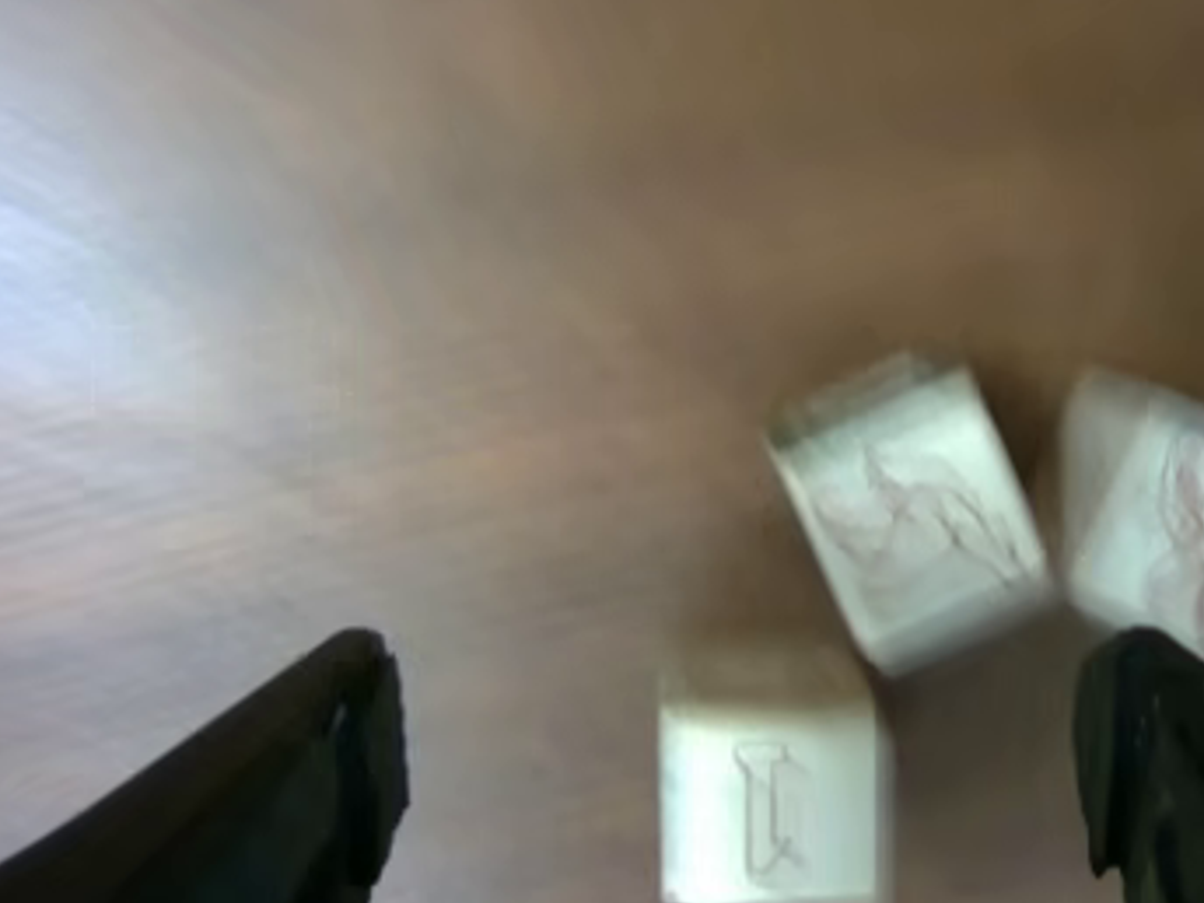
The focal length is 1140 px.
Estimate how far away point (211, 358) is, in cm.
18.3
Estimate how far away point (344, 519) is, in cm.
18.6
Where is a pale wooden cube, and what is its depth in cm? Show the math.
Position in the image: (890, 460)
Edges: (818, 552), (1010, 466)
Size in the image = √((1010 − 818)² + (552 − 466)²) = 210 px
True size ≈ 3.0 cm
Distance = focal length × true size / size in the image = 1140 × 3.0 / 210 = 16.3 cm
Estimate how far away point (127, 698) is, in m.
0.18
